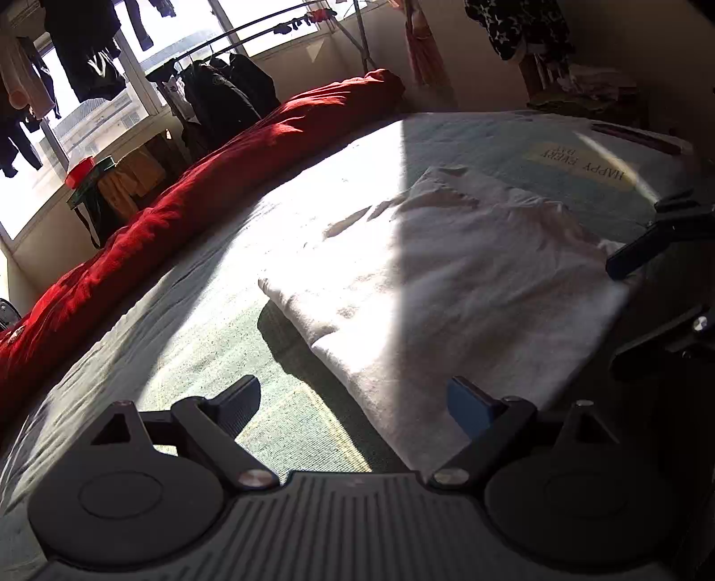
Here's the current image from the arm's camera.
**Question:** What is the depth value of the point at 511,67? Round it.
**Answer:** Looks like 112 centimeters.

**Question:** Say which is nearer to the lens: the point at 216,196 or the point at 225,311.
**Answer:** The point at 225,311 is the nearer one.

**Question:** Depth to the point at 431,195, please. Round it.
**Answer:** The depth is 33 centimeters.

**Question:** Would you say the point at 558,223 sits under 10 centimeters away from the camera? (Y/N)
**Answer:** N

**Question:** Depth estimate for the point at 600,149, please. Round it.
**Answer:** Approximately 33 centimeters.

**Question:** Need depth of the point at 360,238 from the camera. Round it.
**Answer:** 34 centimeters or so.

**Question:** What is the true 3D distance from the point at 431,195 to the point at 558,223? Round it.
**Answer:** Straight line: 14 centimeters.

